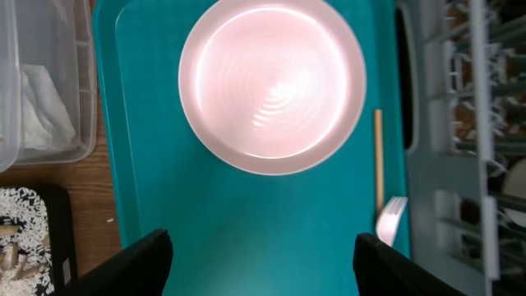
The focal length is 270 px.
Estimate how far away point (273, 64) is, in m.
0.279
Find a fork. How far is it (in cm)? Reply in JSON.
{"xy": [388, 221], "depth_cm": 28.8}
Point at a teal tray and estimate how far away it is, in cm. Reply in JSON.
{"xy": [264, 230], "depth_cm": 29.3}
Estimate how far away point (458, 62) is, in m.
0.286
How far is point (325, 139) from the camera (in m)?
0.285
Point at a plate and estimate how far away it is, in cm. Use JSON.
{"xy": [273, 65], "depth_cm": 27.9}
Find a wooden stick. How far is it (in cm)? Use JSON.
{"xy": [379, 134], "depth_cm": 29.4}
